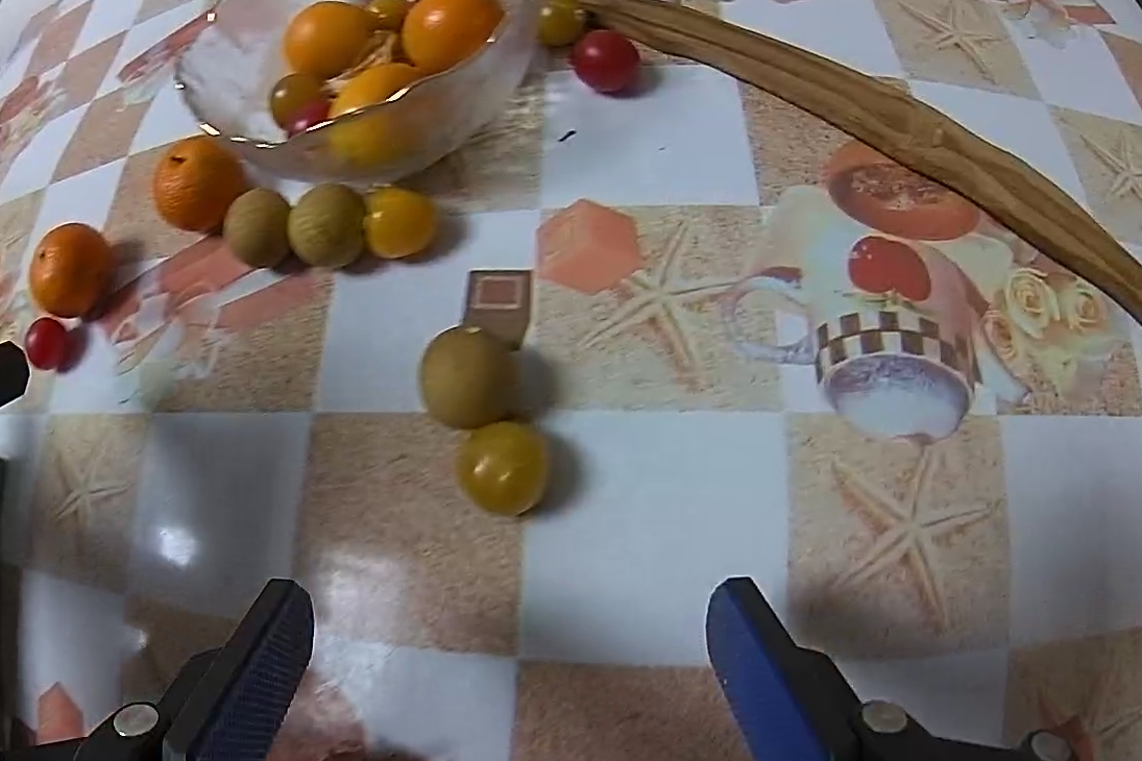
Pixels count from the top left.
Input: Using top-left origin pixel coordinates, which of the brown fruit seen at column 468, row 372 or the yellow tomato seen at column 398, row 217 has the minimum vertical coordinate?
Output: the yellow tomato
Input: If you rotated this photo by 180 degrees, would the yellow tomato seen at column 398, row 217 be the higher of the two, compared with the brown fruit seen at column 468, row 372?
Output: no
